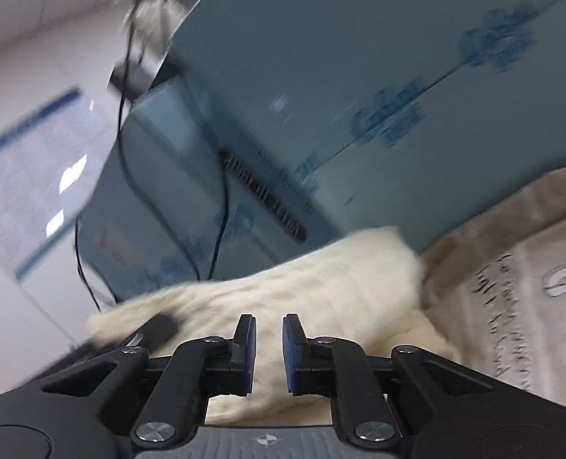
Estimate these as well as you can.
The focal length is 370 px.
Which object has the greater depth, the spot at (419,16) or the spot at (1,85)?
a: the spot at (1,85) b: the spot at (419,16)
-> a
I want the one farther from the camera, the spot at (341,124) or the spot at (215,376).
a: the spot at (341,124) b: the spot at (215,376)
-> a
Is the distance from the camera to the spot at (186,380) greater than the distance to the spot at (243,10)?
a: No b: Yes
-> a
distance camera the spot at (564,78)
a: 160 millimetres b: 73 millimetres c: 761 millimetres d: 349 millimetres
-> a
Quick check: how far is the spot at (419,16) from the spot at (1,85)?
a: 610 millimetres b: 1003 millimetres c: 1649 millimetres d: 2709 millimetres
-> d
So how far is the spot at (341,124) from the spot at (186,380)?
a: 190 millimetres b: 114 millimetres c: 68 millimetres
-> a
